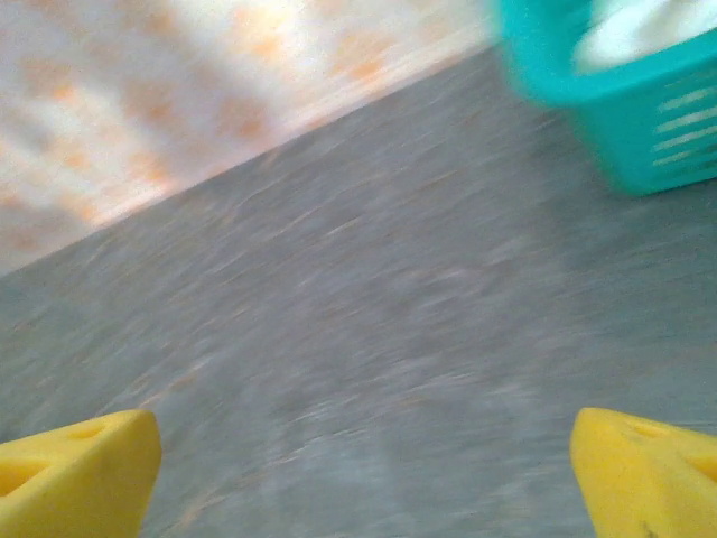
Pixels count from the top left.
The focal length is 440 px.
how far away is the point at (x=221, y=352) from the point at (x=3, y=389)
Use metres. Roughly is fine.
0.32 metres
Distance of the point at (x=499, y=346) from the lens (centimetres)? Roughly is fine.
23 centimetres
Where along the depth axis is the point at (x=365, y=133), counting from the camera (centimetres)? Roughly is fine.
39 centimetres
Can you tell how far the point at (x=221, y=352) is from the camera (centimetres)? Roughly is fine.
33 centimetres
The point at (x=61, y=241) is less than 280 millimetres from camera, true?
nope
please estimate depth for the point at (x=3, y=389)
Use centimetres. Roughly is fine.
47 centimetres
